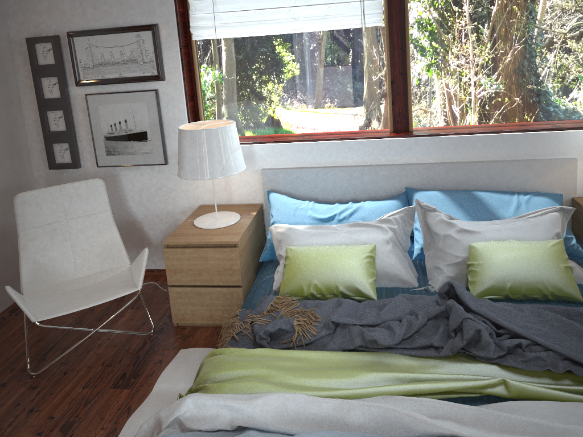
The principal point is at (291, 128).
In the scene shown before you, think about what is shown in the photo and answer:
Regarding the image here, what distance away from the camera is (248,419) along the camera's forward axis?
157cm

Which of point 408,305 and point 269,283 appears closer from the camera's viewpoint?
point 408,305

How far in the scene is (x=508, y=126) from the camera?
10.0ft

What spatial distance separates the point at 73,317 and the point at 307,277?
1594 millimetres

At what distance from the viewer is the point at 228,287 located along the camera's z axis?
107 inches

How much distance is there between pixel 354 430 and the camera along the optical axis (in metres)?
1.54

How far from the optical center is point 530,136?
2.91m

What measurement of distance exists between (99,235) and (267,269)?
106 cm

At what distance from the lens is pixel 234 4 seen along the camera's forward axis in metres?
3.17

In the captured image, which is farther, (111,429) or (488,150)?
(488,150)

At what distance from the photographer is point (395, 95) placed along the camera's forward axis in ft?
10.3

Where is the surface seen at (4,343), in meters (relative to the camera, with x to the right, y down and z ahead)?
(-1.60, 1.21, 2.78)

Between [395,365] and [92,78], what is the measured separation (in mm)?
2530

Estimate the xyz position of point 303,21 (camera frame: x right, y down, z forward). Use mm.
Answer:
(76, -662, 3085)

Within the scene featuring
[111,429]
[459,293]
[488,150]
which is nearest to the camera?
[459,293]

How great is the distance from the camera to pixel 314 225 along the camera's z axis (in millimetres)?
2754

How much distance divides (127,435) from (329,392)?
3.12 feet

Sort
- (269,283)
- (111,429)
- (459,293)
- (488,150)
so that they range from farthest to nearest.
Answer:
(488,150) → (269,283) → (111,429) → (459,293)

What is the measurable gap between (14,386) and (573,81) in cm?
342

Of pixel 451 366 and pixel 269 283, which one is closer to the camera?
pixel 451 366

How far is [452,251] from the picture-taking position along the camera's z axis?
96.5 inches

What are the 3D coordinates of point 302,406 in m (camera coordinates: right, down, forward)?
(0.03, 0.90, 1.61)

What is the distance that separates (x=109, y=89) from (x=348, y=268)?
6.45 feet
